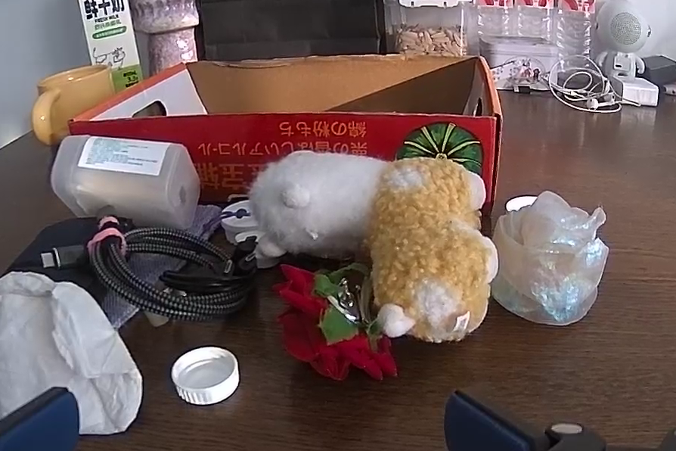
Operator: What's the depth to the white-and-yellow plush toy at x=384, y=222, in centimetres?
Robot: 25 cm
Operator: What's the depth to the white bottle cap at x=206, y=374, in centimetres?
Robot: 25 cm
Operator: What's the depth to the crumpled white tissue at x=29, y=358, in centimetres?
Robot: 24 cm
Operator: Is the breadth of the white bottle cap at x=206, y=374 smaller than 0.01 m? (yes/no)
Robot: No
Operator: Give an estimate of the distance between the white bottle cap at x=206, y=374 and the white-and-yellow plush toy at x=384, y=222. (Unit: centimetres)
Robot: 11 cm
